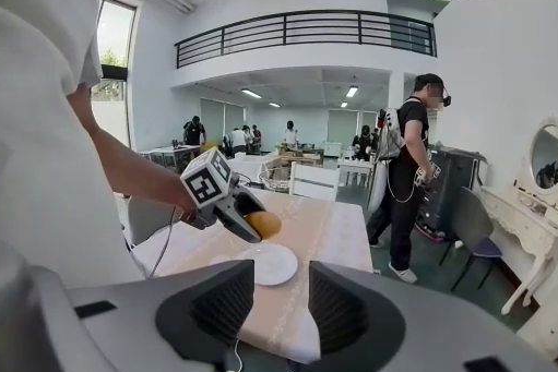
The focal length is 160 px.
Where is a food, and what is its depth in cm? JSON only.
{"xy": [262, 224], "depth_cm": 32.5}
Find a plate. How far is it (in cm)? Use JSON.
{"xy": [270, 265], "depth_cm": 41.3}
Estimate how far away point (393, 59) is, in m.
2.315
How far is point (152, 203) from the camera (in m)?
0.826
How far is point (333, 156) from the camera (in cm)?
547.6
